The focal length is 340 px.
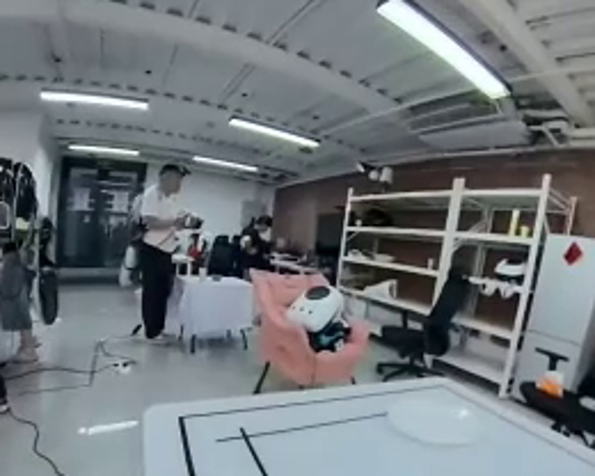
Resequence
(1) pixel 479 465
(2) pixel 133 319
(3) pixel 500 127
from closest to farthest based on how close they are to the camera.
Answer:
(1) pixel 479 465, (3) pixel 500 127, (2) pixel 133 319

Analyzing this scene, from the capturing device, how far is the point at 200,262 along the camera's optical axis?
6222 millimetres

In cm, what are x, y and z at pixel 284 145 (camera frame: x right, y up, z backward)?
(-23.5, 152.0, -617.1)

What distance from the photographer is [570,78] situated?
2.38 metres

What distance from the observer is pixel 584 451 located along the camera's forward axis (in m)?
0.32

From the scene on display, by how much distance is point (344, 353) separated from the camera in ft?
6.87

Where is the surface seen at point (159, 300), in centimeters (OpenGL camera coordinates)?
(-138.1, -55.0, -355.7)

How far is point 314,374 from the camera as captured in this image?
1.99 meters

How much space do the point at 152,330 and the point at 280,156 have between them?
3926 millimetres

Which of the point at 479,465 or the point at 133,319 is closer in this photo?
the point at 479,465

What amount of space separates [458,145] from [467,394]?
12.853ft

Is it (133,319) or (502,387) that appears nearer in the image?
(502,387)

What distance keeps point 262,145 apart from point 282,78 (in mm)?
2289

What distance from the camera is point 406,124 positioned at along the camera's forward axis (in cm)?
402.4

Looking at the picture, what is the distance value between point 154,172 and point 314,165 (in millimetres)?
2841

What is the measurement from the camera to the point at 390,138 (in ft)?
16.50

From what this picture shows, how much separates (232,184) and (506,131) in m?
4.88

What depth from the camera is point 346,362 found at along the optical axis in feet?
6.89

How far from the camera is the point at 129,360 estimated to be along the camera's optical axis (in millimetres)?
2952

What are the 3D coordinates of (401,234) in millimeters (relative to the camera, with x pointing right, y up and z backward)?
(1200, 79, -4090)

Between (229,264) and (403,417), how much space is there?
564.2 cm

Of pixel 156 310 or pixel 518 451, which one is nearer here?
pixel 518 451

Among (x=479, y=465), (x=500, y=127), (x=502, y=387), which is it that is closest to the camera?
(x=479, y=465)
